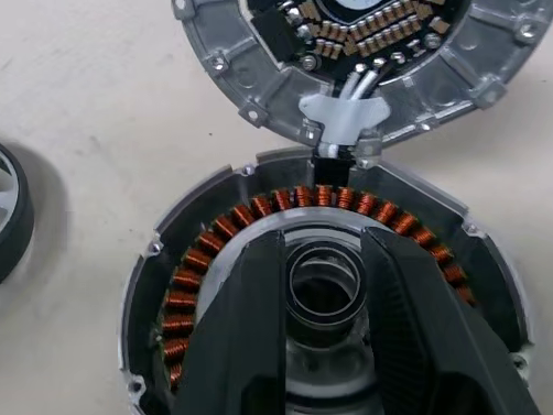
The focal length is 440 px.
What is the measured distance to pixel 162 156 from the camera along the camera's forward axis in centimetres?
16.5

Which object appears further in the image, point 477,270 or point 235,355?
point 477,270

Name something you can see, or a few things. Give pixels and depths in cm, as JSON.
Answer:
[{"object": "lid", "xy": [364, 18], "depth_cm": 11.1}, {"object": "housing", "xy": [199, 281], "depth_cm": 11.2}]

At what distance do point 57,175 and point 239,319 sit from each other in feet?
0.415

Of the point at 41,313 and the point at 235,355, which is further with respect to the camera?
the point at 41,313

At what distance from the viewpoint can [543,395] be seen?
0.115 meters

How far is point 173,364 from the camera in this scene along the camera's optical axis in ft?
0.334

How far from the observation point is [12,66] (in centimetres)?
20.0

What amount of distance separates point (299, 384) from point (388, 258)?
3.5 centimetres

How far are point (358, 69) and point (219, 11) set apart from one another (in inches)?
1.58

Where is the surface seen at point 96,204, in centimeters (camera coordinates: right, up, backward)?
(-6.4, 0.1, -15.5)

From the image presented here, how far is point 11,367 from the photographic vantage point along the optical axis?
124mm

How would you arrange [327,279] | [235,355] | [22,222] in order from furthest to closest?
[22,222] → [327,279] → [235,355]

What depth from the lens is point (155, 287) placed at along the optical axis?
11.1cm

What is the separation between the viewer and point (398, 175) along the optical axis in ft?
0.405

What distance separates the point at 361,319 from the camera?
101 millimetres

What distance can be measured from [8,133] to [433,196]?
0.545ft

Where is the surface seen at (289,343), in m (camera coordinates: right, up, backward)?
(0.003, -0.031, -0.099)
